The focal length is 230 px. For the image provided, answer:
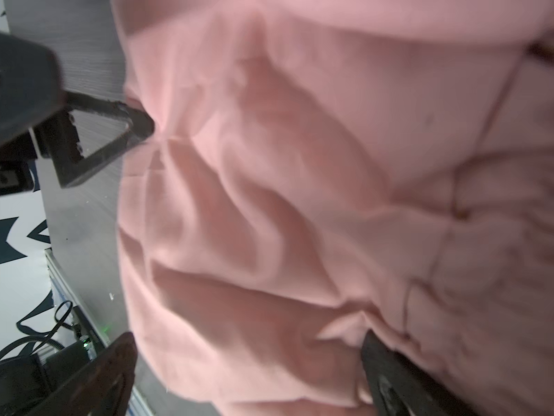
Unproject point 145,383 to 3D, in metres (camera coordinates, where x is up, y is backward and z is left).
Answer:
(-0.222, -0.300, 0.179)

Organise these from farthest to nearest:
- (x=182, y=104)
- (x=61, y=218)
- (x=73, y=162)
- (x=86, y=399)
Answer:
(x=61, y=218)
(x=73, y=162)
(x=182, y=104)
(x=86, y=399)

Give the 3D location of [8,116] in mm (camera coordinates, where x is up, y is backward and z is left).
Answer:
(24, -59, 76)

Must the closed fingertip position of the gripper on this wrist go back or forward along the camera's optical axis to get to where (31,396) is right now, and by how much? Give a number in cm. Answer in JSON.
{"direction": "forward", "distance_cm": 20.2}

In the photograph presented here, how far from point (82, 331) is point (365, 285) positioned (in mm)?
561

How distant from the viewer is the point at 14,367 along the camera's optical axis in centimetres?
30.2

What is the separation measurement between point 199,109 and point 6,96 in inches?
2.50

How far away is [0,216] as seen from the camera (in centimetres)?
44.9

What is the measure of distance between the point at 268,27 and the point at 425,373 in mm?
115

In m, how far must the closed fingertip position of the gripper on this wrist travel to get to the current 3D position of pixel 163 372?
0.08

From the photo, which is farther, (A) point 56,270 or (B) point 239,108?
(A) point 56,270

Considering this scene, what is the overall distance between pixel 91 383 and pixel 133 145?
122 millimetres

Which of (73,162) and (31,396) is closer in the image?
(73,162)

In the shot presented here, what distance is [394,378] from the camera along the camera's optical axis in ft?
0.26

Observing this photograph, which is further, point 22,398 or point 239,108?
point 22,398

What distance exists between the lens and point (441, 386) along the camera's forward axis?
2.73 inches

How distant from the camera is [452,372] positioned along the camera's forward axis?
3.00 inches

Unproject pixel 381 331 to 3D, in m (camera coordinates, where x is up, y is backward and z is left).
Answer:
(-0.040, -0.085, -0.036)

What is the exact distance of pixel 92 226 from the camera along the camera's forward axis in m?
0.31

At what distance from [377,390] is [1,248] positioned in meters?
0.76

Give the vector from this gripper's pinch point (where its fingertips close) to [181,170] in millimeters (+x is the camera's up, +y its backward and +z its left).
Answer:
(69, -22, 40)

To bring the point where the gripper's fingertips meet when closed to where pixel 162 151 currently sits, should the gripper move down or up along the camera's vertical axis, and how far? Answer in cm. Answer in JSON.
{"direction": "up", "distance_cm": 8.1}

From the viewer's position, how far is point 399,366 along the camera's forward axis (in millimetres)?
76

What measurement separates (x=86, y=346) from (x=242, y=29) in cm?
53.7

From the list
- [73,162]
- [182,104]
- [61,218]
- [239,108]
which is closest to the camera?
[239,108]

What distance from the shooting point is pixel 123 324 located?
31.0 cm

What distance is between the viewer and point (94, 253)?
0.33m
